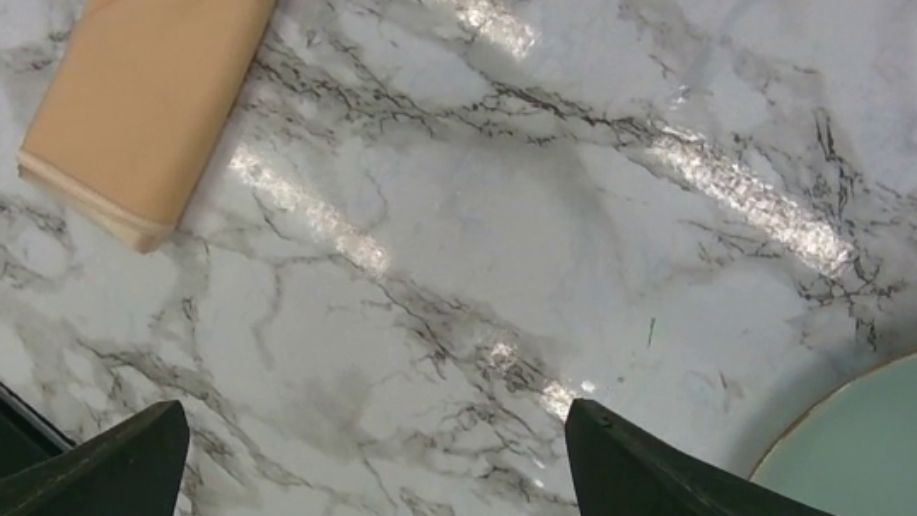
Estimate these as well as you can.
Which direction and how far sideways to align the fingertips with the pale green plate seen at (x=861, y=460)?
right by 19.4 centimeters
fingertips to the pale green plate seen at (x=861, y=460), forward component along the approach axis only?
5.0 centimeters
